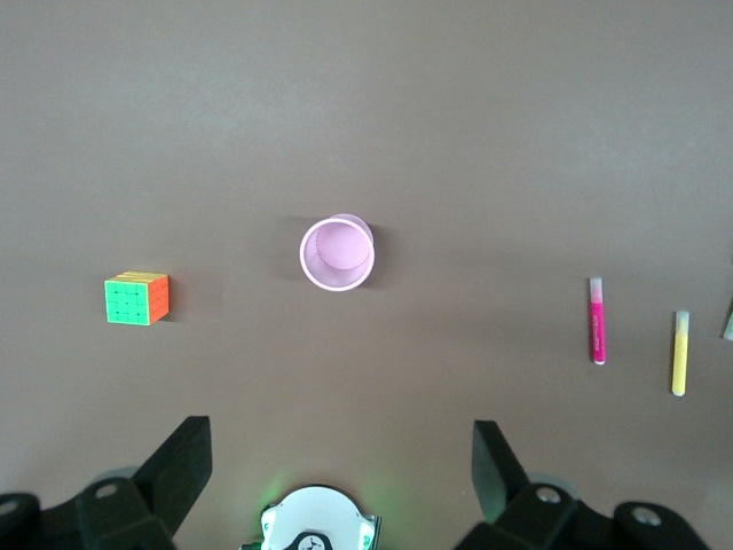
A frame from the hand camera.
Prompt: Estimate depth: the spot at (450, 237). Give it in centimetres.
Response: 62.7 cm

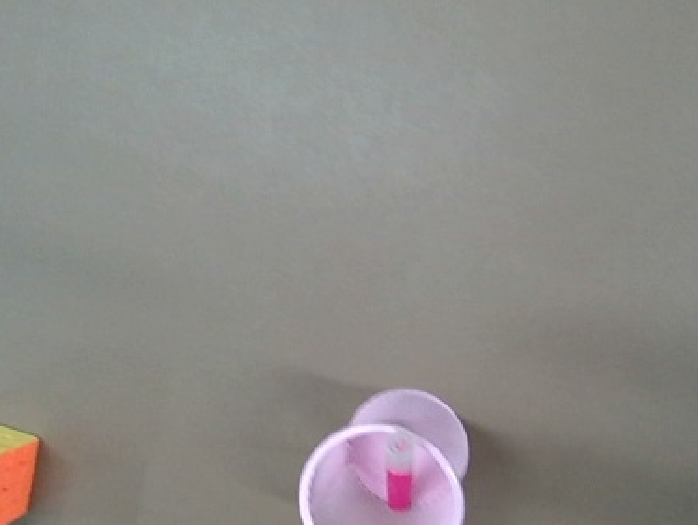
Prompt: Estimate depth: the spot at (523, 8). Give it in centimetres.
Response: 44.6 cm

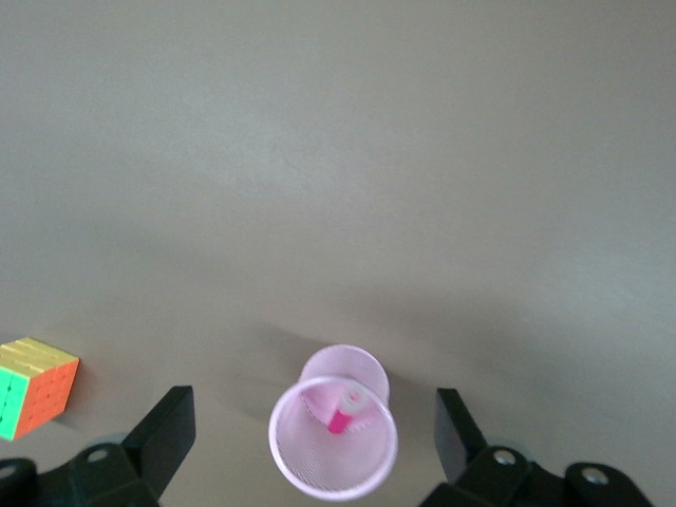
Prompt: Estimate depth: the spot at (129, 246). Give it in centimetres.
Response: 39.2 cm

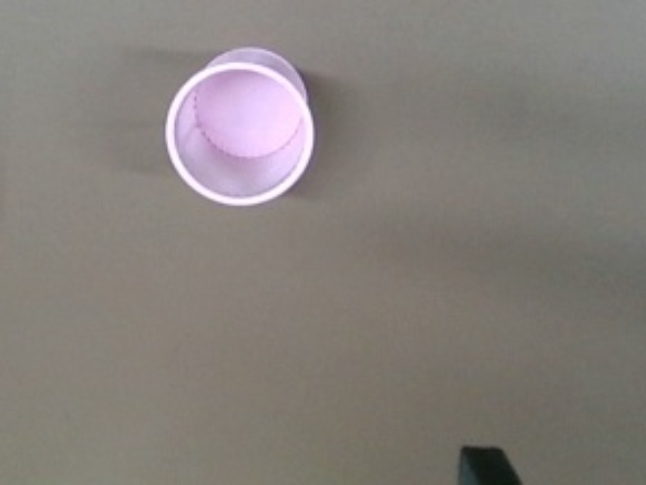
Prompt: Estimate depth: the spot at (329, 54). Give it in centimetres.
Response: 60.5 cm

